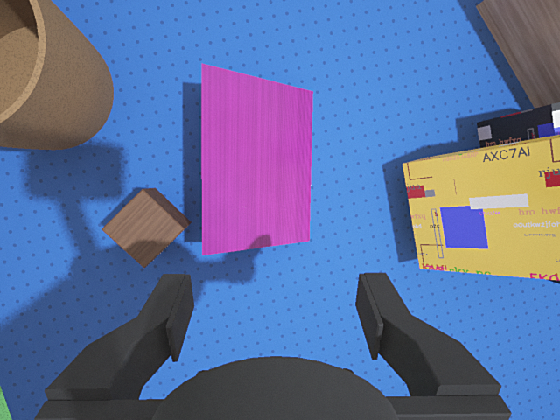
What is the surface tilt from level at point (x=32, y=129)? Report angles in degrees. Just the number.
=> 89
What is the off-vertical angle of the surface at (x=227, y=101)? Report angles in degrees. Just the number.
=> 57
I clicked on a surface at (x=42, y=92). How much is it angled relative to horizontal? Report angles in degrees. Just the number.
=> 90
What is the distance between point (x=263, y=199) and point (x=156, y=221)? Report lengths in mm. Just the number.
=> 73
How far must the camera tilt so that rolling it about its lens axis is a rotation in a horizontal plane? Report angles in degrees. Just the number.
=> 8
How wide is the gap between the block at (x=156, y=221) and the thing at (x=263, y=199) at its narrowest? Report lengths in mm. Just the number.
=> 13
